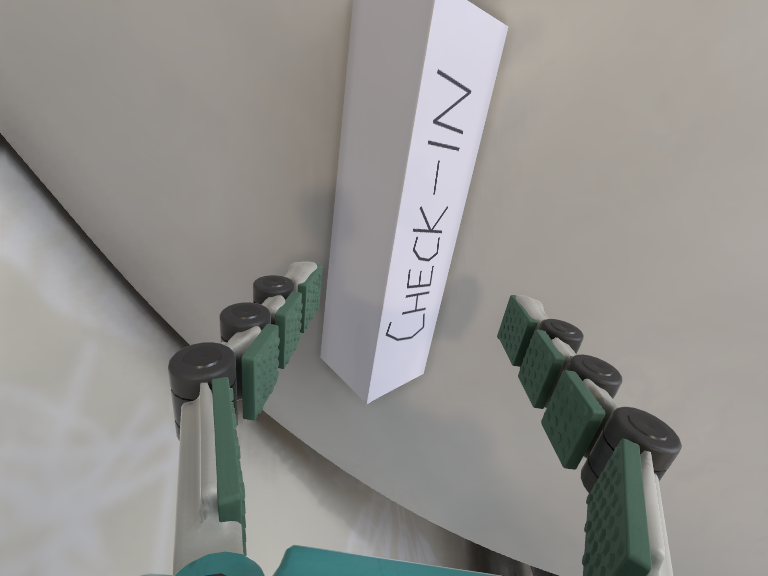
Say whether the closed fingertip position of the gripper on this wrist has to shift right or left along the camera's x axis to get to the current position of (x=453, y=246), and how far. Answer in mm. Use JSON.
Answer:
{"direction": "right", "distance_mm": 31}

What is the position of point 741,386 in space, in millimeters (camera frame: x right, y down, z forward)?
(256, 71, 252)

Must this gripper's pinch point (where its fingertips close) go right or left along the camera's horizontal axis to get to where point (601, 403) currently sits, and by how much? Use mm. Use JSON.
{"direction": "right", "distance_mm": 49}

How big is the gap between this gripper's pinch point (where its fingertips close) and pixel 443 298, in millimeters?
92

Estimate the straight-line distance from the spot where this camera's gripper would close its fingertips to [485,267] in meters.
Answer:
0.097

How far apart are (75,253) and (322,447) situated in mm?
229

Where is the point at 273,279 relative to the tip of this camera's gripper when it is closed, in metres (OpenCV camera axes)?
(-0.054, -0.014, -0.018)

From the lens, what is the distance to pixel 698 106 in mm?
183

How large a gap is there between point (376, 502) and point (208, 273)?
375mm

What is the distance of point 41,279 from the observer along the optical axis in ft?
0.675

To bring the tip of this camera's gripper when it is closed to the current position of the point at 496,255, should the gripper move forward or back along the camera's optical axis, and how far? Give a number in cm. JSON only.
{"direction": "forward", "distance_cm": 7.3}

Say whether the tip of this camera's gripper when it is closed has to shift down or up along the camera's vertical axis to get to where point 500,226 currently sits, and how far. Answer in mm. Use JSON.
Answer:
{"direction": "up", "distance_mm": 49}

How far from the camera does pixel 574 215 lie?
209 mm

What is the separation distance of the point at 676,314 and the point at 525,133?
0.522ft

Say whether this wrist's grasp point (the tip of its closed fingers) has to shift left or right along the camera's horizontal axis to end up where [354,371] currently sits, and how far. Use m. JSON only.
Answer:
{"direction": "left", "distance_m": 0.031}

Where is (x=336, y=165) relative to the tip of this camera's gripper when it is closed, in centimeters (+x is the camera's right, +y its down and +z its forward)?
(-4.0, -8.3, 5.6)

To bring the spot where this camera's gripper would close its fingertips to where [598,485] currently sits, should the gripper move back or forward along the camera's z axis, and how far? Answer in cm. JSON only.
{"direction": "back", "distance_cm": 6.2}

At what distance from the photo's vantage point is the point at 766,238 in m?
0.209

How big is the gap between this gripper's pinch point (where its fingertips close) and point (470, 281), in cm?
9.4

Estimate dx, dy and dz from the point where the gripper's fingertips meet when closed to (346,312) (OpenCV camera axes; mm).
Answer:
(-36, 4, 76)
